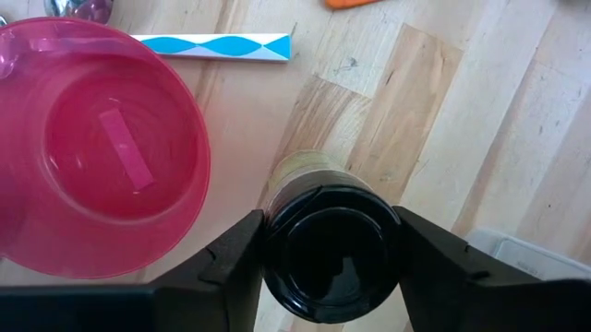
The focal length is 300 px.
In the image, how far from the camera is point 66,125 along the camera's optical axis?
0.551 ft

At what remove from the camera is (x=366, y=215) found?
8.5cm

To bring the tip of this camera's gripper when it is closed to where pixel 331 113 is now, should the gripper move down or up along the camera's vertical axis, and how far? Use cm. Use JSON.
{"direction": "up", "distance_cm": 5.3}

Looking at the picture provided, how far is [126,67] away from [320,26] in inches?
4.36

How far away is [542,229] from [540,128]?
2.84 inches

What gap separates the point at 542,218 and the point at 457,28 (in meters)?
0.145

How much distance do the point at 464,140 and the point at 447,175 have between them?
25 mm

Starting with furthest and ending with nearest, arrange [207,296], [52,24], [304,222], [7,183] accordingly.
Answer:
[7,183] > [52,24] > [304,222] > [207,296]

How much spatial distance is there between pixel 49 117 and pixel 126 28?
66 millimetres

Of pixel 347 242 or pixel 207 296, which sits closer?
pixel 207 296

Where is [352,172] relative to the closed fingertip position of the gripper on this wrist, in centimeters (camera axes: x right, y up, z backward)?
(2.4, 1.7, -8.1)

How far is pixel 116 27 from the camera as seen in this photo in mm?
164

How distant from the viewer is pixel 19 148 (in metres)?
0.159

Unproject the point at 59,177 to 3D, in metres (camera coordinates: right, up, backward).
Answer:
(-0.139, -0.005, -0.173)

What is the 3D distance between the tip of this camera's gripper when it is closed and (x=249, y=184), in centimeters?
8.7

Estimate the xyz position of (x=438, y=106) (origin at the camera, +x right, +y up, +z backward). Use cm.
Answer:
(8.8, 3.9, -18.8)

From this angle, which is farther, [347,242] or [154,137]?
[154,137]

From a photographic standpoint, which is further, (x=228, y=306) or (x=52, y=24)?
(x=52, y=24)

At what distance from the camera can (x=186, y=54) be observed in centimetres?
15.9

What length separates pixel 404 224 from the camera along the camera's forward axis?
0.295 ft

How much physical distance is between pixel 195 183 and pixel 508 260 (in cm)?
20.7

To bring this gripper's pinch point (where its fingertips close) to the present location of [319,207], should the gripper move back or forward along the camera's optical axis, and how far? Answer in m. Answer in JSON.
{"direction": "back", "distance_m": 0.026}

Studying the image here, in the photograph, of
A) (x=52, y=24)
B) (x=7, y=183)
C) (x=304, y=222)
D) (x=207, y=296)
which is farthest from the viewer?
(x=7, y=183)

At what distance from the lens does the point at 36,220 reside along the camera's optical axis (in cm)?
15.6

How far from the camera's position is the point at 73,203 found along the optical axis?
6.88 inches

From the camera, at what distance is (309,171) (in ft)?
0.380

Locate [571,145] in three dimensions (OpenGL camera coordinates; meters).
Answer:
(0.185, 0.016, -0.200)
